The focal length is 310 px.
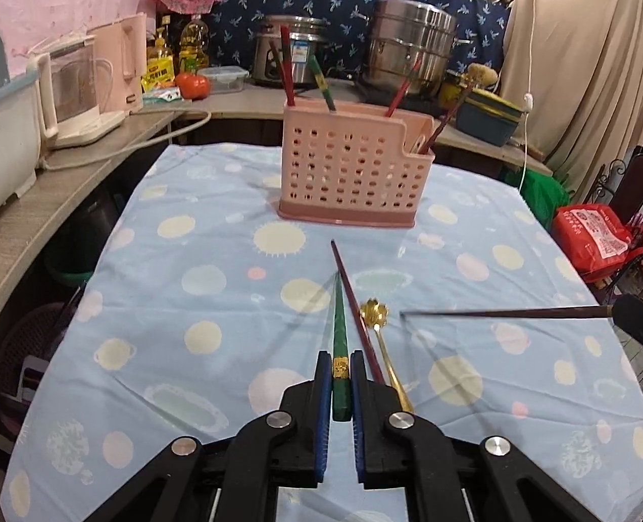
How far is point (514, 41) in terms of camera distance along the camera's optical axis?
79.9 centimetres

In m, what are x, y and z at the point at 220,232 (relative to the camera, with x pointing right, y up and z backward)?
(-0.123, 0.035, -0.365)

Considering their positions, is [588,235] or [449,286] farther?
[588,235]

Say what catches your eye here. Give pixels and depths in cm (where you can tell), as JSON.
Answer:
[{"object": "kettle", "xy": [71, 92]}, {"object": "pink perforated utensil caddy", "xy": [348, 173], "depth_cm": 35.8}, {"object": "table", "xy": [475, 342], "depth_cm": 27.4}, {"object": "green chopstick", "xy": [340, 334]}, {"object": "blue tub", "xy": [487, 118], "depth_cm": 73.5}, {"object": "dark red chopstick", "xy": [354, 309], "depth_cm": 29.2}]

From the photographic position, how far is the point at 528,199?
2.956 ft

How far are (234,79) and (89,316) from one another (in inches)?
31.75

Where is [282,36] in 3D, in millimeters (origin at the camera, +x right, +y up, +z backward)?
(-41, 213, -237)

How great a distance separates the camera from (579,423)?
0.199m

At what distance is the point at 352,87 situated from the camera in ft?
3.466

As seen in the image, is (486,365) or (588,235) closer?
(486,365)

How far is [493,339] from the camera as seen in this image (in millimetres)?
278

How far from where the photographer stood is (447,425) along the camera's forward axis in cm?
20.9

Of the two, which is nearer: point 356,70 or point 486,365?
point 486,365

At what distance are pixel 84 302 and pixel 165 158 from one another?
33.7cm

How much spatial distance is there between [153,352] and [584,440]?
0.420 m

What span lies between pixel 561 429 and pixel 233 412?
29.9 centimetres

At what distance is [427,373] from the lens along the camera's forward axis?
0.807 ft

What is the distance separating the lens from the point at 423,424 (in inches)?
2.87
